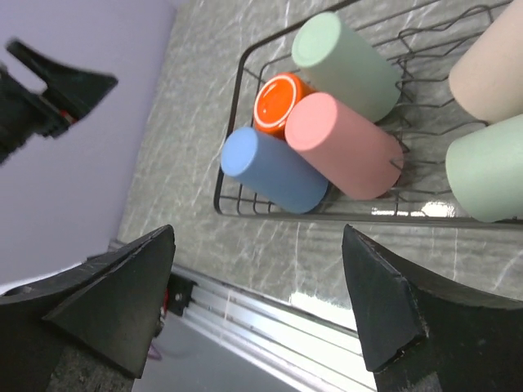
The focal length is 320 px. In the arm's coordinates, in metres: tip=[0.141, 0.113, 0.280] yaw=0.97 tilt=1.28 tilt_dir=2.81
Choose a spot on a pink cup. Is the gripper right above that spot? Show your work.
Pink cup: at (347, 149)
Spot straight below the gripper: (434, 268)
Offset right in the image ~ -0.027 m
Offset up in the image ~ 0.105 m
Image right, in the arm's axes = (cos(yaw), sin(yaw)) = (cos(0.97), sin(0.97)) = (0.565, 0.825)
Image up, in the arm's axes = (-sin(yaw), cos(yaw)) = (-0.825, 0.565)
Move = offset right * image right + offset up * image up = -0.027 * (0.565, 0.825) + 0.105 * (-0.825, 0.565) = (-0.102, 0.037) m
Goal = tip + move = (0.141, 0.113) + (-0.102, 0.037) = (0.039, 0.150) m
Length of the move = sqrt((-0.102)**2 + 0.037**2) = 0.109 m
Lined up (within 0.02 m)? 0.109 >= 0.02, so no
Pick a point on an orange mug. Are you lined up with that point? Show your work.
Orange mug: at (280, 94)
Spot straight below the gripper: (434, 268)
Offset right in the image ~ -0.120 m
Offset up in the image ~ 0.215 m
Image right, in the arm's axes = (cos(yaw), sin(yaw)) = (cos(0.97), sin(0.97)) = (0.565, 0.825)
Image up, in the arm's axes = (-sin(yaw), cos(yaw)) = (-0.825, 0.565)
Move = offset right * image right + offset up * image up = -0.120 * (0.565, 0.825) + 0.215 * (-0.825, 0.565) = (-0.245, 0.022) m
Goal = tip + move = (0.141, 0.113) + (-0.245, 0.022) = (-0.104, 0.135) m
Length of the move = sqrt((-0.245)**2 + 0.022**2) = 0.246 m
Lined up (within 0.02 m)? 0.246 >= 0.02, so no
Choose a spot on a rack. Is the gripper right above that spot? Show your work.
Rack: at (426, 120)
Spot straight below the gripper: (434, 268)
Offset right in the image ~ 0.014 m, after correcting for the viewing angle (in raw pixels, the point is left of the landing spot)
Offset up in the image ~ 0.176 m
Image right, in the arm's axes = (cos(yaw), sin(yaw)) = (cos(0.97), sin(0.97)) = (0.565, 0.825)
Image up, in the arm's axes = (-sin(yaw), cos(yaw)) = (-0.825, 0.565)
Move = offset right * image right + offset up * image up = 0.014 * (0.565, 0.825) + 0.176 * (-0.825, 0.565) = (-0.137, 0.111) m
Goal = tip + move = (0.141, 0.113) + (-0.137, 0.111) = (0.004, 0.224) m
Length of the move = sqrt((-0.137)**2 + 0.111**2) = 0.176 m
Lined up (within 0.02 m)? 0.176 >= 0.02, so no
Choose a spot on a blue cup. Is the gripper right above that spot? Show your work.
Blue cup: at (258, 159)
Spot straight below the gripper: (434, 268)
Offset right in the image ~ -0.121 m
Offset up in the image ~ 0.113 m
Image right, in the arm's axes = (cos(yaw), sin(yaw)) = (cos(0.97), sin(0.97)) = (0.565, 0.825)
Image up, in the arm's axes = (-sin(yaw), cos(yaw)) = (-0.825, 0.565)
Move = offset right * image right + offset up * image up = -0.121 * (0.565, 0.825) + 0.113 * (-0.825, 0.565) = (-0.162, -0.036) m
Goal = tip + move = (0.141, 0.113) + (-0.162, -0.036) = (-0.021, 0.077) m
Length of the move = sqrt((-0.162)**2 + (-0.036)**2) = 0.166 m
Lined up (within 0.02 m)? 0.166 >= 0.02, so no
